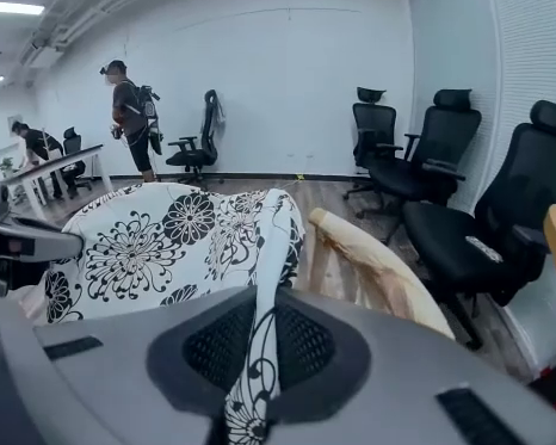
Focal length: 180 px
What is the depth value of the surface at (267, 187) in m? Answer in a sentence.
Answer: From the viewpoint of this photo, the surface at (267, 187) is 2.01 m away.
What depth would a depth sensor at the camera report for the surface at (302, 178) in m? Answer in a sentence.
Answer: The distance from the camera to the surface at (302, 178) is 2.23 m.
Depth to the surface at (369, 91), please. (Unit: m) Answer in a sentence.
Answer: Seen from the camera, the surface at (369, 91) lies at a depth of 1.53 m.
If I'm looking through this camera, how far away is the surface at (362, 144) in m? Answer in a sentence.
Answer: In camera coordinates, the surface at (362, 144) has a depth of 1.50 m.
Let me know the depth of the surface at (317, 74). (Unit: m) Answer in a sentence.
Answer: The distance between the camera and the surface at (317, 74) comes out to 1.56 m.
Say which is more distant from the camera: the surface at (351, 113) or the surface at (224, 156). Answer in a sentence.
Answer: Of the surface at (351, 113) and the surface at (224, 156), the more remote from the camera is the surface at (224, 156).
